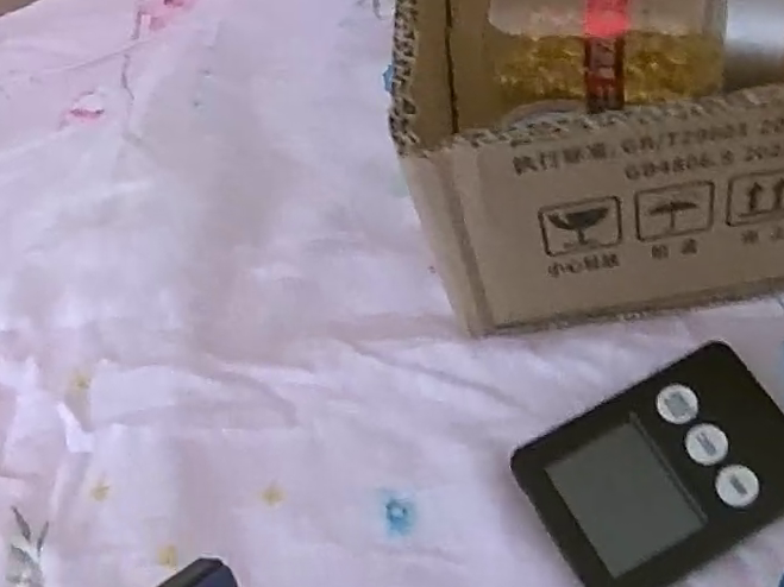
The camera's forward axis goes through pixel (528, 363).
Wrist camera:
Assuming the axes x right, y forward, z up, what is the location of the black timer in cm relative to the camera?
(4.7, 22.0, -2.5)
